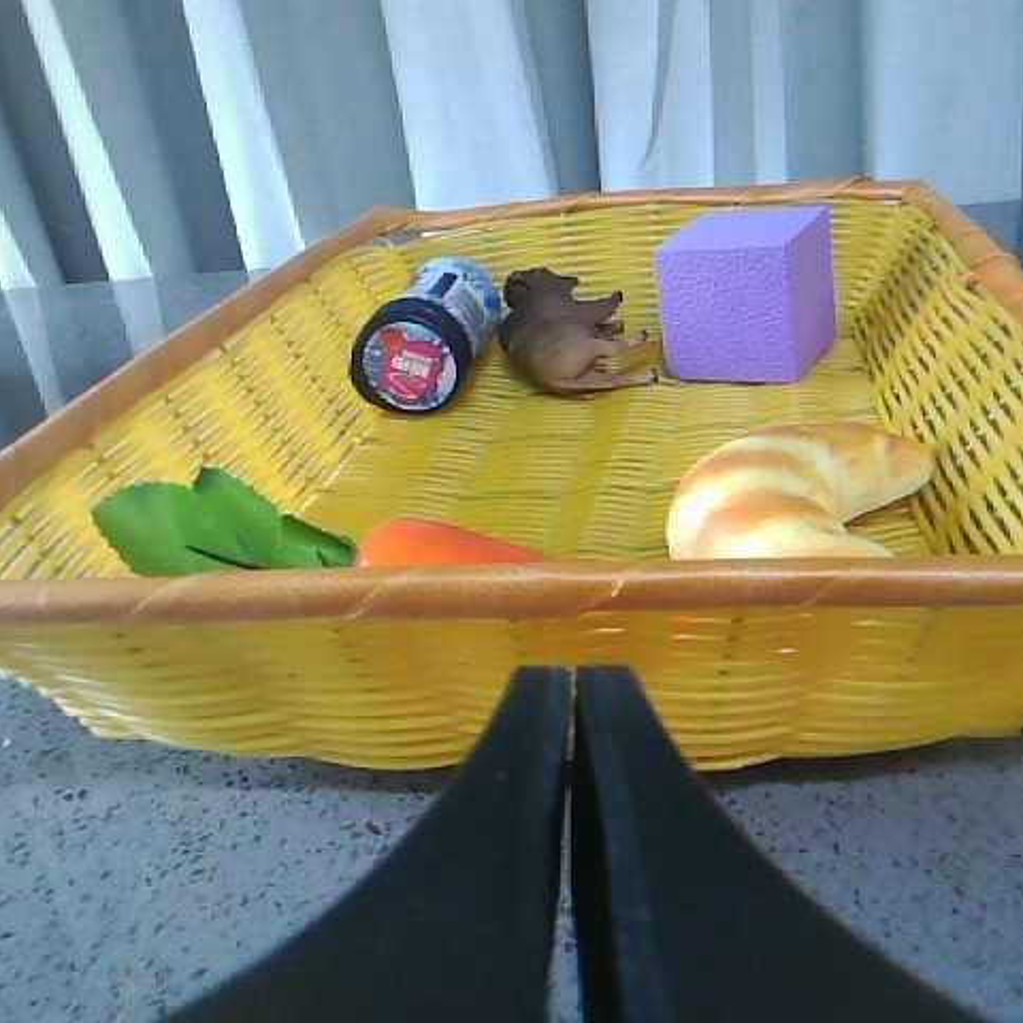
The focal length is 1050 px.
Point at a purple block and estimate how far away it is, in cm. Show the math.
Position in the image: (744, 275)
Opposite edges: (659, 302), (834, 289)
Apparent size = √((834 − 659)² + (302 − 289)²) = 175 px
True size ≈ 7.7 cm
Depth = focal length × true size / apparent size = 1050 × 7.7 / 175 = 46.2 cm
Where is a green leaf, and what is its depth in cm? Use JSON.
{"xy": [216, 523], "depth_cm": 27.0}
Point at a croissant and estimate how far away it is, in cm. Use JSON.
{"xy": [774, 491], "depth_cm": 28.2}
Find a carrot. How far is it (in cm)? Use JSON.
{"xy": [410, 538], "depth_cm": 26.7}
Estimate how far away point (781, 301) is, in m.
0.420
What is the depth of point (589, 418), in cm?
43.3
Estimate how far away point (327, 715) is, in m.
0.238
